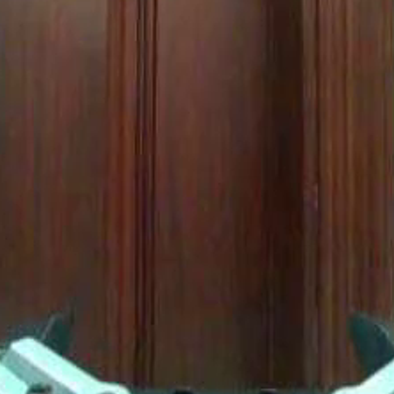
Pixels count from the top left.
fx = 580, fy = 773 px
1. Work out how far the spot at (22, 153) is from the camera's viewpoint. Give it in metres.
Approximately 0.537 meters.
2. Work out how far the spot at (191, 172) is from the camera's viewpoint. Give it in metres.
Approximately 0.562 meters.
3. Work out how far the spot at (102, 124) is from the camera's viewpoint. Give it in metres.
Approximately 0.548 meters.
4. Work out how far the spot at (286, 141) is from the camera's viewpoint. Give it in metres.
Approximately 0.536 meters.
5. Work out how far the spot at (247, 191) is from the camera's viewpoint. Give it in metres.
Approximately 0.570 meters.
6. Work out how far the spot at (242, 39) is from the camera's viewpoint. Give it in metres.
Approximately 0.565 meters.
